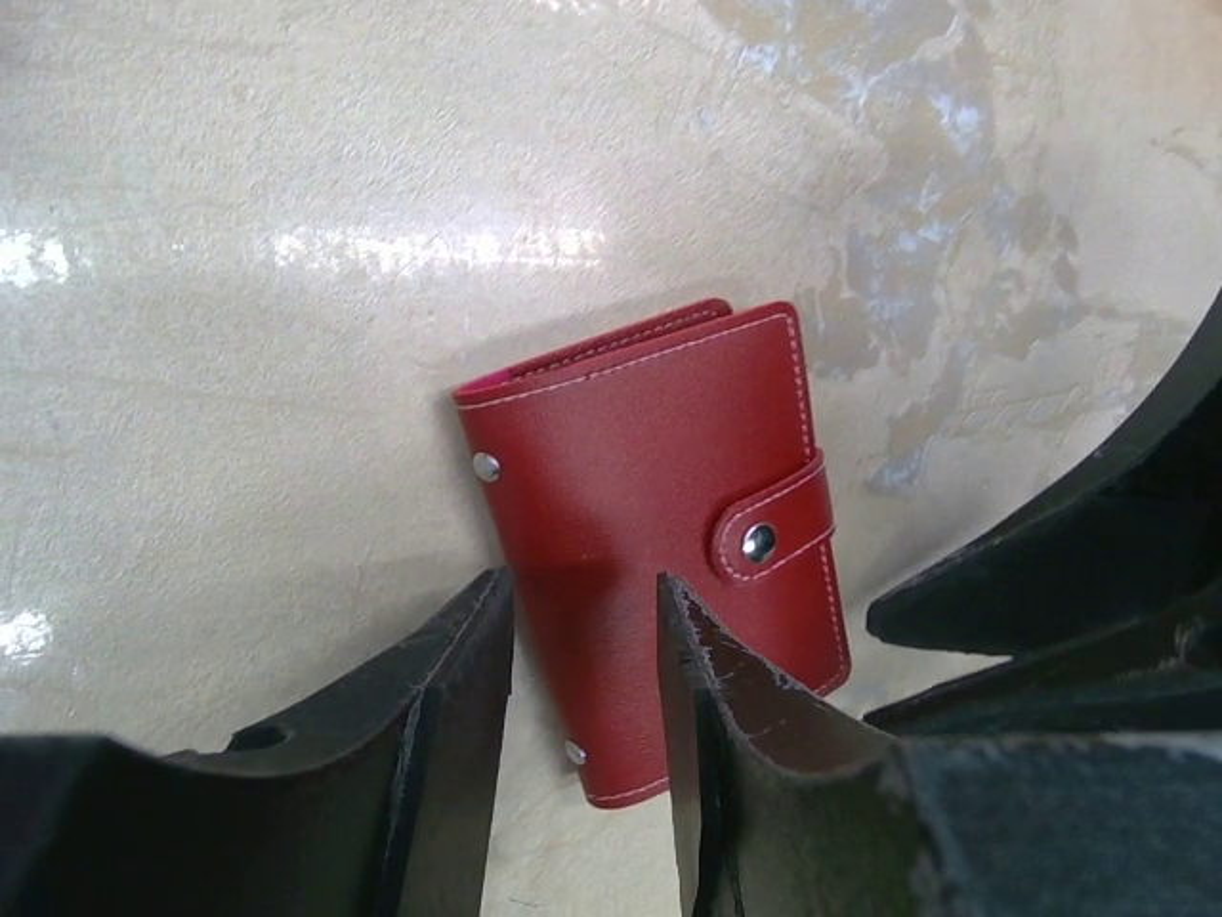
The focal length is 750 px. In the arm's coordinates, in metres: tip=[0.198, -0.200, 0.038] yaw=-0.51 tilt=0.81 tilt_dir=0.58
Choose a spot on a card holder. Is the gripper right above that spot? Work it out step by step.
Card holder: at (659, 518)
Spot straight below the gripper: (562, 574)
Error right in the picture ~ 0.021 m
Error up in the picture ~ 0.010 m
Picture right, in the arm's axes = (cos(yaw), sin(yaw)) = (cos(-0.51), sin(-0.51)) = (0.873, -0.488)
Picture up, in the arm's axes = (-sin(yaw), cos(yaw)) = (0.488, 0.873)
Move = error right * picture right + error up * picture up = 0.021 * (0.873, -0.488) + 0.010 * (0.488, 0.873) = (0.023, -0.002) m
New position = tip + move = (0.198, -0.200) + (0.023, -0.002) = (0.221, -0.202) m
Length of the move = sqrt(0.023**2 + (-0.002)**2) = 0.023 m
Lined up (within 0.02 m)? 0.023 >= 0.02, so no
